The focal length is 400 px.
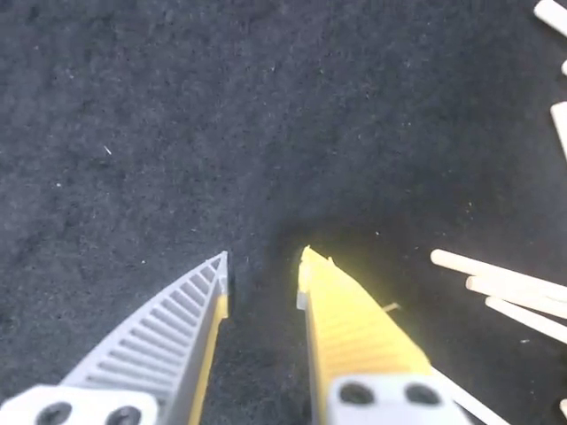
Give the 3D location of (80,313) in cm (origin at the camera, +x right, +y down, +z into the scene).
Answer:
(-7.4, 4.1, 15.5)

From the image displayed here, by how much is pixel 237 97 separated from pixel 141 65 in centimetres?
3.4

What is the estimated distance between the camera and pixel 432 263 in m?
0.153

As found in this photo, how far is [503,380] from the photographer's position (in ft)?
0.532

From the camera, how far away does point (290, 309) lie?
0.510 ft

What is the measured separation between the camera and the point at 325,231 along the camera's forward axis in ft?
0.493

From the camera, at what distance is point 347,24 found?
0.138 metres

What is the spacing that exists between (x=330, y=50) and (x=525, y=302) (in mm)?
119

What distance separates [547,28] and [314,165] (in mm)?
93

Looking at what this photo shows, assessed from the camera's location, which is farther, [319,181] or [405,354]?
[319,181]

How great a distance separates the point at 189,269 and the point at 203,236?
0.014m

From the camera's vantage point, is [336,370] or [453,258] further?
[453,258]

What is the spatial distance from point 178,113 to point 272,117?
0.108 feet

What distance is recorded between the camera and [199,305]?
0.342 ft

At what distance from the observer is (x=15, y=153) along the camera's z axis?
143mm

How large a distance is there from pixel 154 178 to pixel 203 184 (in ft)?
0.058

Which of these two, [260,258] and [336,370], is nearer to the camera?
[336,370]

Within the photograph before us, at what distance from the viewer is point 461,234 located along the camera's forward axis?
151 millimetres

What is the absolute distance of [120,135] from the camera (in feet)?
0.468

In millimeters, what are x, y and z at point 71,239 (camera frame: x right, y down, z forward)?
(-75, 12, 149)

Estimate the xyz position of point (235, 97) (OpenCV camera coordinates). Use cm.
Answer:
(-1.4, -3.8, 14.1)
